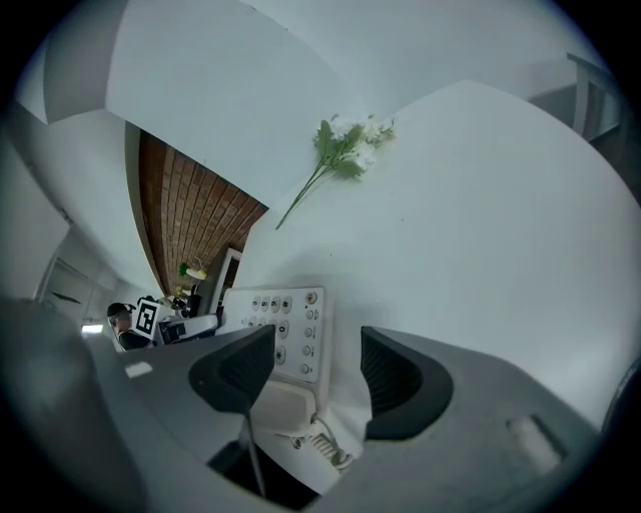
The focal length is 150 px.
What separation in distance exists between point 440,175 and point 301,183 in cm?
34.7

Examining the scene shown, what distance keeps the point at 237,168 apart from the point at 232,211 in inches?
19.54

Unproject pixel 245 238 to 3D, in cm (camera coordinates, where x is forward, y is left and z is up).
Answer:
(102.3, 53.7, 10.6)

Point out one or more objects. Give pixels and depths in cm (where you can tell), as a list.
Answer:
- telephone (285, 336)
- green flower sprig (346, 140): 21.4 cm

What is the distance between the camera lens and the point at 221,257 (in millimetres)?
1057

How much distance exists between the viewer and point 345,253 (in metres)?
0.203

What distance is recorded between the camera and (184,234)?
0.971m

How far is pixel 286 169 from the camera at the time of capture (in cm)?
39.5

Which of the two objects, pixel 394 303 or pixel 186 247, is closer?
pixel 394 303

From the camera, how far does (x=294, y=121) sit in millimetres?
281

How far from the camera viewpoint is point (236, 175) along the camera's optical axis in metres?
0.404

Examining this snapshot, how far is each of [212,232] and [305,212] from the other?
99.1 cm

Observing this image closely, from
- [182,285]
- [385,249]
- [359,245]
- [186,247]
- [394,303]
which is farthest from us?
[182,285]

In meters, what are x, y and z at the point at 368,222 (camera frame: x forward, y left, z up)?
(0.195, -0.064, 0.041)

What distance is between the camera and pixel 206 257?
1260 millimetres

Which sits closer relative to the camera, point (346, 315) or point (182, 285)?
point (346, 315)

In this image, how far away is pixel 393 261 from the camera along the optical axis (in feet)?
0.499

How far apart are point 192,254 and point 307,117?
5.228 feet
